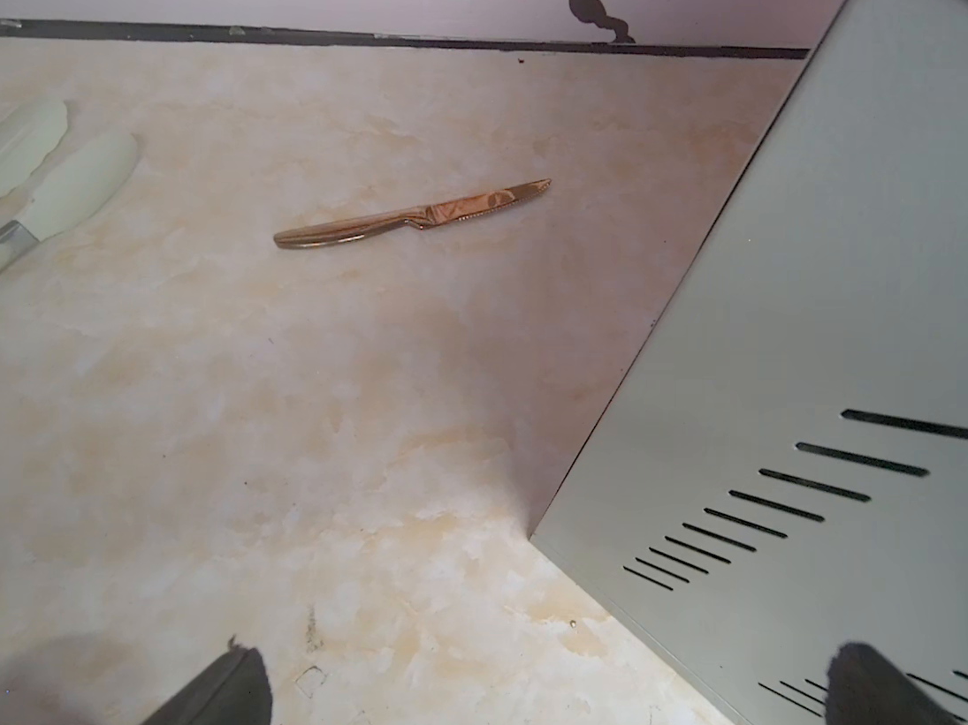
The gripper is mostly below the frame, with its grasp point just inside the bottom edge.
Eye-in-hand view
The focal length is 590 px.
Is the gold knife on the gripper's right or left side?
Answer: Left.
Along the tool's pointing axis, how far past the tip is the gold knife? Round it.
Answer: 0.39m in the pointing direction.
